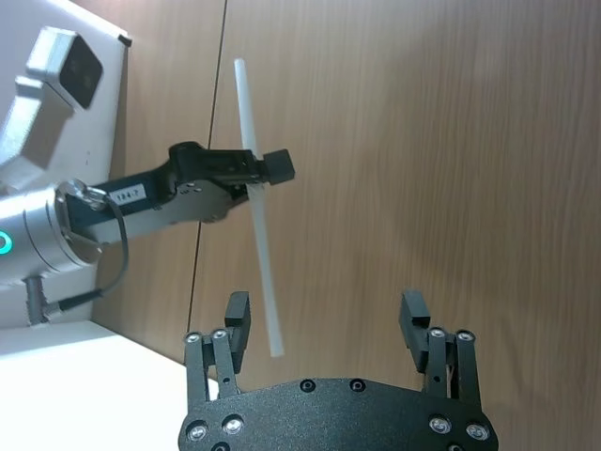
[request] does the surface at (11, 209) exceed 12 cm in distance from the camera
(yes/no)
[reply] Yes
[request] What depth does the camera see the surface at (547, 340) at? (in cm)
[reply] About 33.3 cm
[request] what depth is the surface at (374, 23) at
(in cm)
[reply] About 45.4 cm
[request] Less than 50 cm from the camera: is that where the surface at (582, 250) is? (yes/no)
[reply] Yes
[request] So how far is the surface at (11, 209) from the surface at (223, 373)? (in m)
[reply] About 0.174 m
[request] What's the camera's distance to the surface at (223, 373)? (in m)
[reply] About 0.138 m
